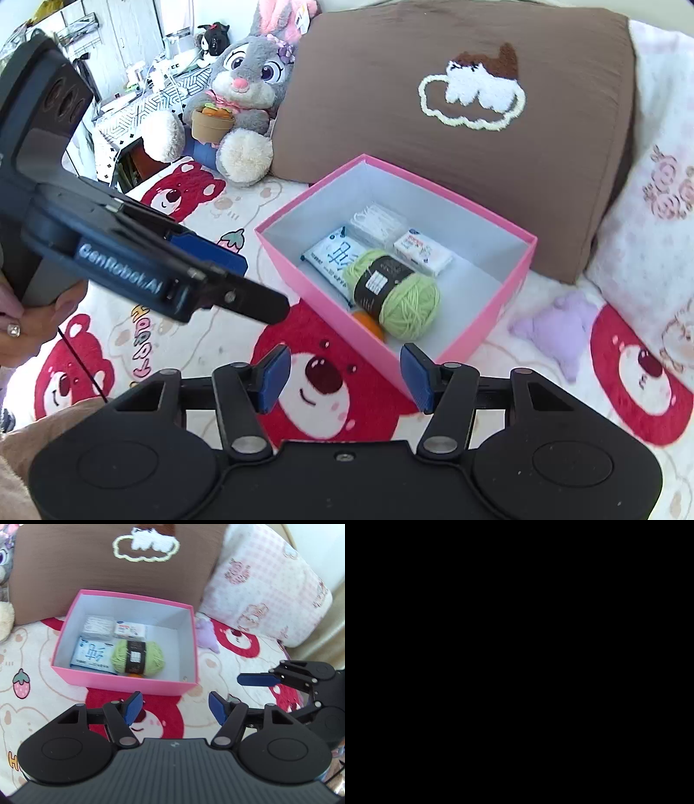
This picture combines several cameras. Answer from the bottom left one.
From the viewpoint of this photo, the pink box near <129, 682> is 0.287 m away.
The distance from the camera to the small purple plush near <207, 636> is 0.461 m.
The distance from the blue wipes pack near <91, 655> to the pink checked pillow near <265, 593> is 0.548 m.
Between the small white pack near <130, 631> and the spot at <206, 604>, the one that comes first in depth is the small white pack near <130, 631>.
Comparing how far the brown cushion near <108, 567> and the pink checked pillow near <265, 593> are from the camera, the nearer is the brown cushion.
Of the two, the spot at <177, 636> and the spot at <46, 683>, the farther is the spot at <177, 636>.
